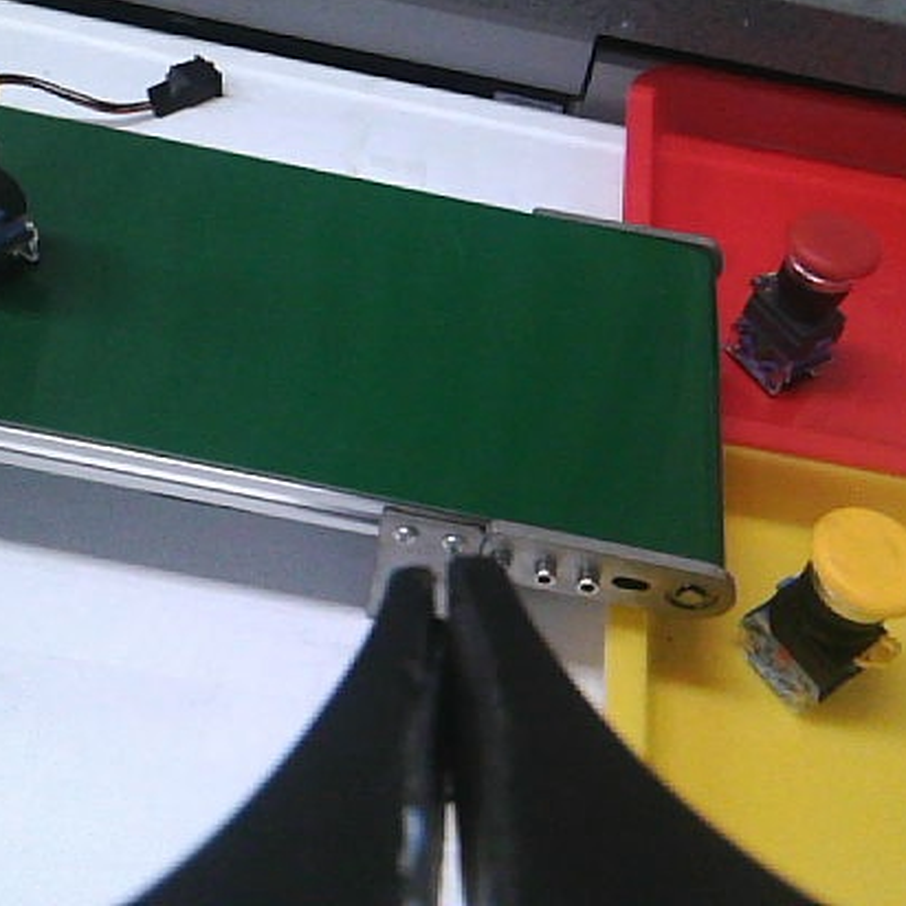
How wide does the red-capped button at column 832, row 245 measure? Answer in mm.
Roughly 36 mm
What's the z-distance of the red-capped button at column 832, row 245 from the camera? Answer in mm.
Roughly 435 mm
